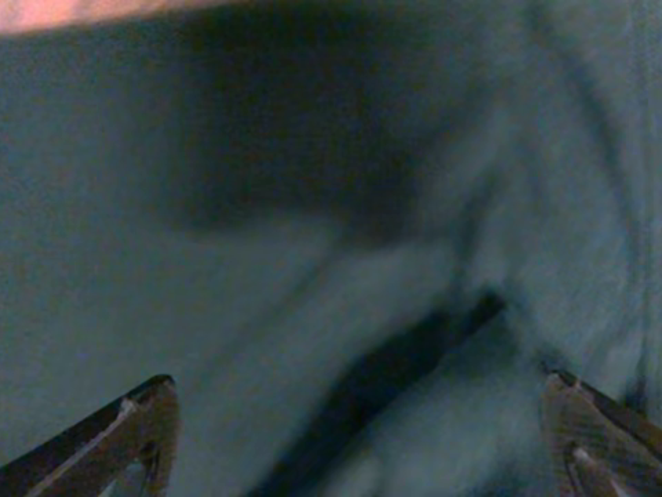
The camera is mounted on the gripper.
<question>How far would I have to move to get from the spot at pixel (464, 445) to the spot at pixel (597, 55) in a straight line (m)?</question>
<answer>0.146 metres</answer>
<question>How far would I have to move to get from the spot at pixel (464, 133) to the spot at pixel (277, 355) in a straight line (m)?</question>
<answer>0.106 metres</answer>
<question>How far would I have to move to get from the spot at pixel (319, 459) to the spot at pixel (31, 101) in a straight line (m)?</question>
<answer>0.175 metres</answer>
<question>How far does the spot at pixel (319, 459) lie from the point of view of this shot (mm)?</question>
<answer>173 millimetres</answer>
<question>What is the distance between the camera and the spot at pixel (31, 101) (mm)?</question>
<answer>174 millimetres</answer>
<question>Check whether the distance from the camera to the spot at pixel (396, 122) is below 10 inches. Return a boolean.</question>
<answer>True</answer>
